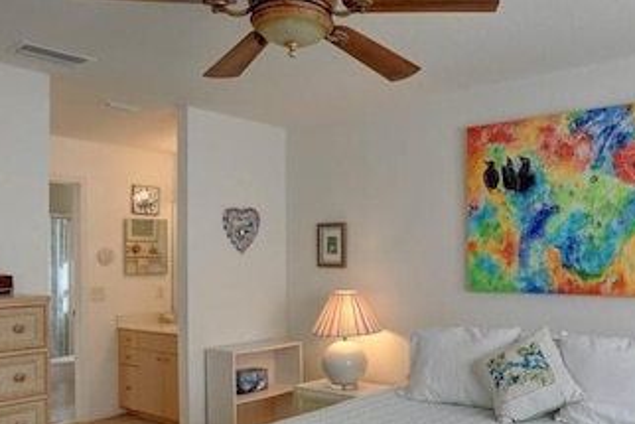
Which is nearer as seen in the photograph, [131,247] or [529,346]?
[529,346]

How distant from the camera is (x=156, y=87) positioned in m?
3.74

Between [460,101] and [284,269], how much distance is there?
6.34 feet

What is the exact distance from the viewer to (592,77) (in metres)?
3.03

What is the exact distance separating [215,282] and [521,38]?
2.59 m

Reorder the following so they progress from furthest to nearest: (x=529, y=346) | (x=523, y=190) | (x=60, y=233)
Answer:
1. (x=60, y=233)
2. (x=523, y=190)
3. (x=529, y=346)

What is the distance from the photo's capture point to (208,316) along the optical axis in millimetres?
4110

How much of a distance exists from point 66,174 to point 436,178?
325cm

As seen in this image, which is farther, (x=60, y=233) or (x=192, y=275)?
(x=60, y=233)

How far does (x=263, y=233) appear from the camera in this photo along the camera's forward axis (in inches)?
178

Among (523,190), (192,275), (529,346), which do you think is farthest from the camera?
(192,275)

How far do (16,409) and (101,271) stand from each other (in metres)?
2.59

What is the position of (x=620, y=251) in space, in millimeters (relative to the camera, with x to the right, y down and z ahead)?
(1607, 205, 2824)

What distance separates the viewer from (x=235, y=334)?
4.25m

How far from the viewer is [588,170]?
9.71ft

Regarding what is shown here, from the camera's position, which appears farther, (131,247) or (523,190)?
(131,247)

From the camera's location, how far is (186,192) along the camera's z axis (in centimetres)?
407

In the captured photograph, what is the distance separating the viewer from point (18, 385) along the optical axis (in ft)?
9.72

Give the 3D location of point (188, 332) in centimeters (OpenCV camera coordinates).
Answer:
(-84, 82, 401)

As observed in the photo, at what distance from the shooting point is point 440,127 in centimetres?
370

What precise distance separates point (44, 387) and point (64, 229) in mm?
2737

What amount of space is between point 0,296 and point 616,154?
3.24 m

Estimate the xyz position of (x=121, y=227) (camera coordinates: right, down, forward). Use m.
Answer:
(-1.74, 0.17, 5.62)
